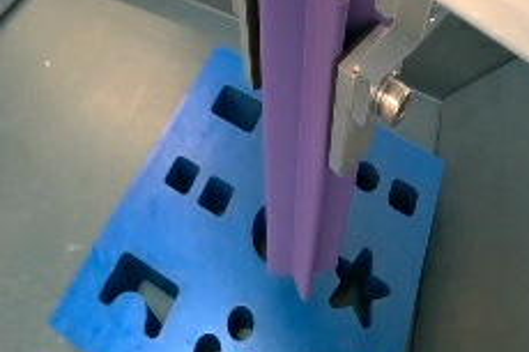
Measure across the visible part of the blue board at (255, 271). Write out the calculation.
Physical span ≈ 22.9 cm
Opposite edges: (121, 202), (405, 348)
Span in pixels = √((405 − 121)² + (348 − 202)²) = 319 px
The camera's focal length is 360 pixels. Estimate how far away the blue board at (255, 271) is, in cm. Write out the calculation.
Depth = focal length × physical span / span in pixels = 360 × 22.9 / 319 = 25.8 cm
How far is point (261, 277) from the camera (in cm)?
26.5
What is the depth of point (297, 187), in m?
0.17
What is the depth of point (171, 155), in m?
0.30
